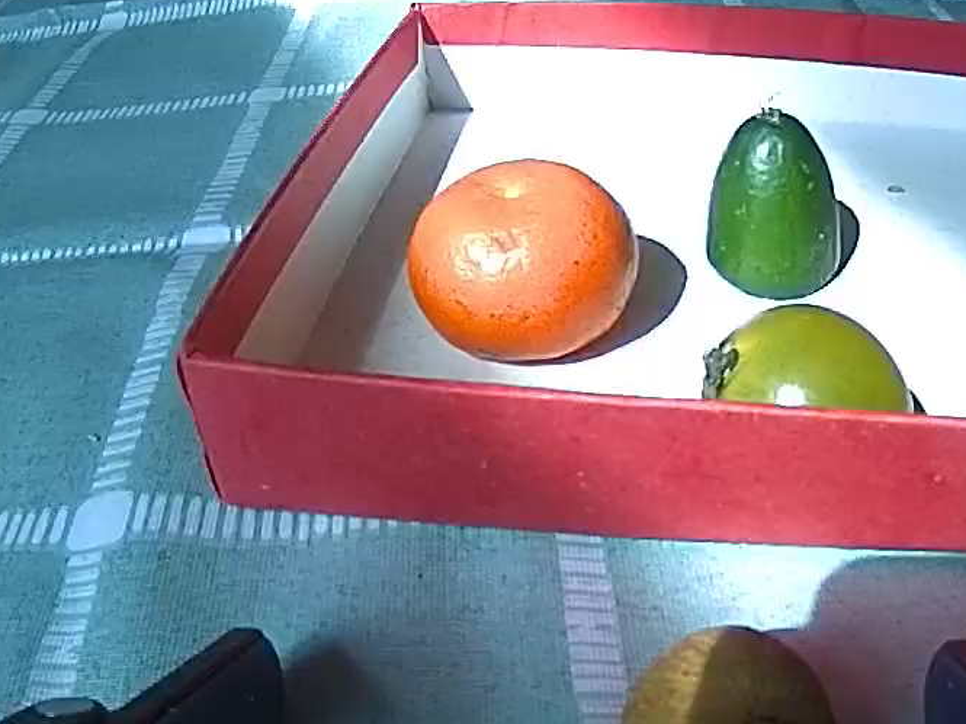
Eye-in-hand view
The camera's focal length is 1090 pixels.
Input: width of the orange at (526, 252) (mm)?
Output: ~45 millimeters
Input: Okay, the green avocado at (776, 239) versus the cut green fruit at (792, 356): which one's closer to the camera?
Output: the cut green fruit
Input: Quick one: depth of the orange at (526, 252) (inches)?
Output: ~8 inches
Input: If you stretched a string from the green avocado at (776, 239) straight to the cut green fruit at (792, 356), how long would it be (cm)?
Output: ~6 centimeters
